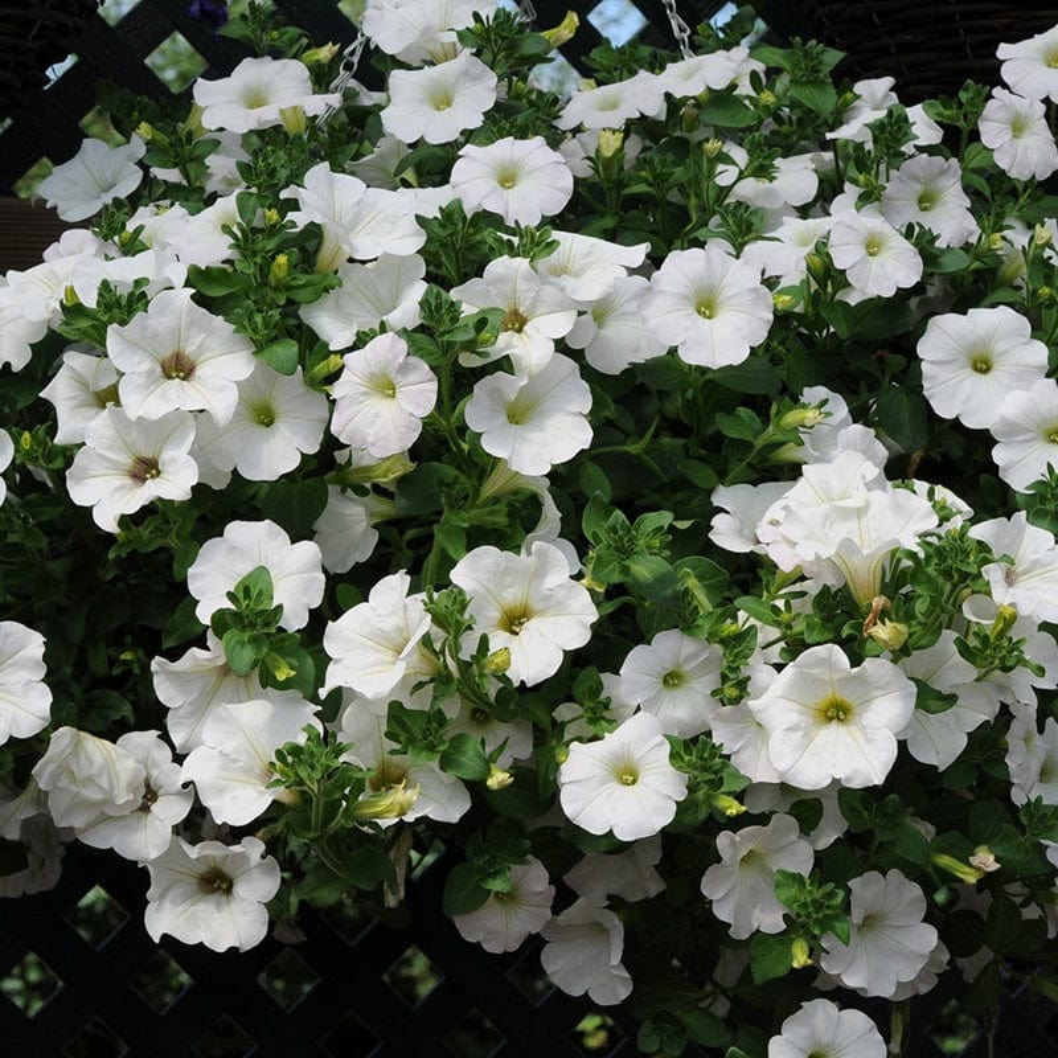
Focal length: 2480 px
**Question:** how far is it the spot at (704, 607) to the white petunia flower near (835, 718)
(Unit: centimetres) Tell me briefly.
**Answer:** I get 8.3 centimeters.

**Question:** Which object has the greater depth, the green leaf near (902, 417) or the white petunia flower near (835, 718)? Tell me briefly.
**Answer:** The green leaf is farther.

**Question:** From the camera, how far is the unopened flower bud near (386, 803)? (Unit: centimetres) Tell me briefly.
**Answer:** 102.2 centimeters, roughly.

